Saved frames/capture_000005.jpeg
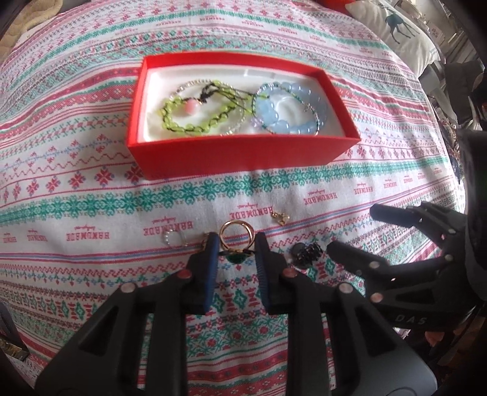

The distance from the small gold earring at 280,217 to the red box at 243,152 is 0.067 metres.
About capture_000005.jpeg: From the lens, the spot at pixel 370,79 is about 0.269 metres away.
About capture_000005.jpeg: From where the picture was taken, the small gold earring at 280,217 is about 0.159 metres away.
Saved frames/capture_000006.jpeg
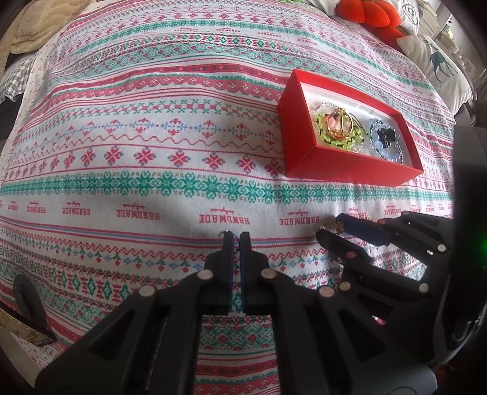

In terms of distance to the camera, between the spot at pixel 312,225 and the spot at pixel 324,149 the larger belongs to the spot at pixel 312,225.
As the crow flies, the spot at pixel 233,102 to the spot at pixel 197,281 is 0.170 metres.
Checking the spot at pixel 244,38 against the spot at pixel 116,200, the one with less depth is the spot at pixel 116,200.
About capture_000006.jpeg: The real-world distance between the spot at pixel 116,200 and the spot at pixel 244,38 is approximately 0.260 metres.
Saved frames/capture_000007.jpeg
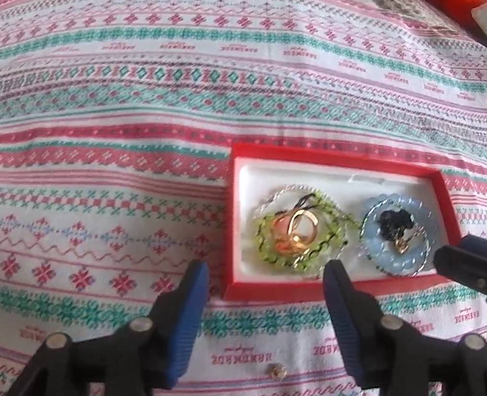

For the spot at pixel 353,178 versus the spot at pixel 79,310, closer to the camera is the spot at pixel 79,310.
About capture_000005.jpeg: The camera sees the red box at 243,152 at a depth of 0.128 metres.
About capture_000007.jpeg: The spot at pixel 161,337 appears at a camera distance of 0.076 metres.
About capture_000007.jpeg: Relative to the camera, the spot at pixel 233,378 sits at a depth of 0.169 metres.
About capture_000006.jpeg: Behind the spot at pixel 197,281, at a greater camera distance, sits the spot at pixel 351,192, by 0.104 metres.
